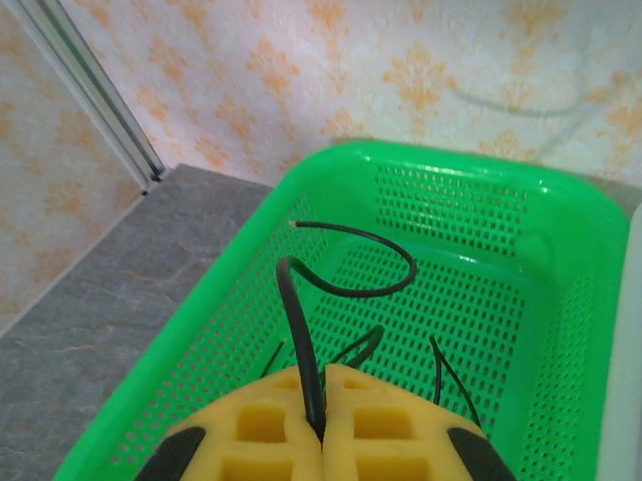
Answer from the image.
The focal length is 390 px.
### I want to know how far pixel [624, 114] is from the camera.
approx. 24.8 cm

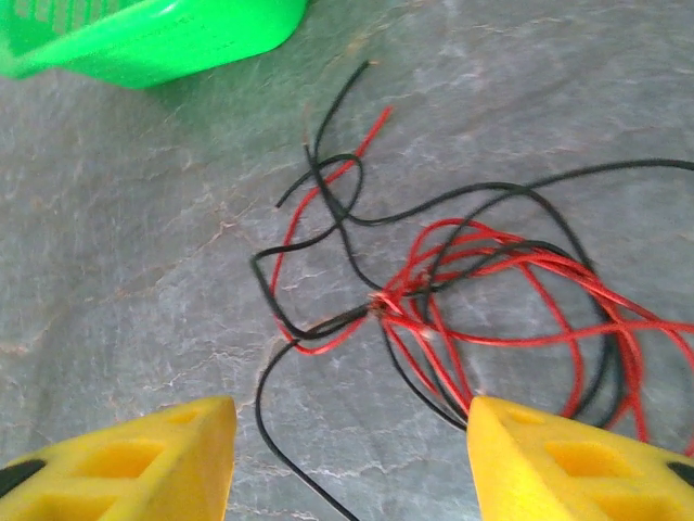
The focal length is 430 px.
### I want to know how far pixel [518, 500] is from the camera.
approx. 6.7 cm

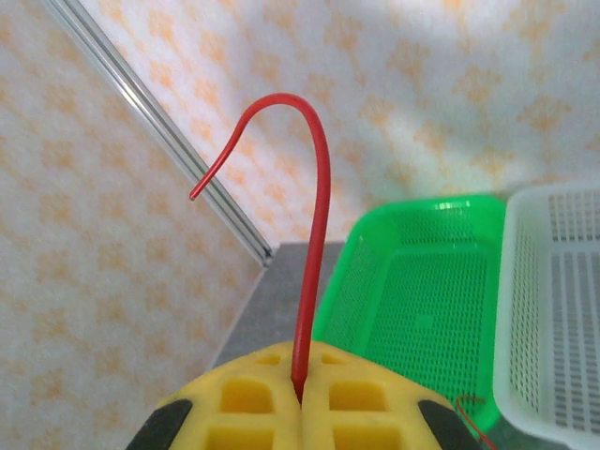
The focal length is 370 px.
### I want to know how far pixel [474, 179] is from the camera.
approx. 58.1 cm

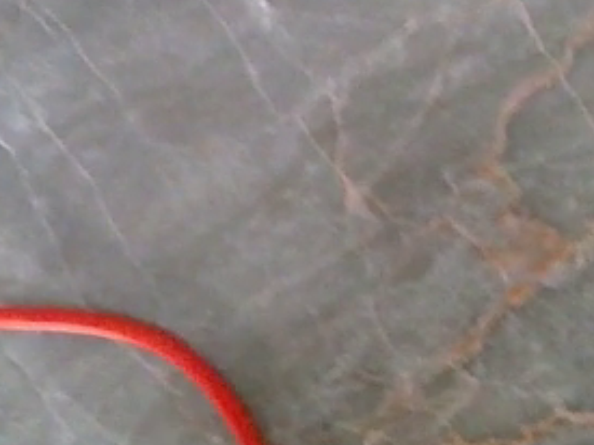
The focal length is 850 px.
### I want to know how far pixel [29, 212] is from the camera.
approx. 12.7 cm

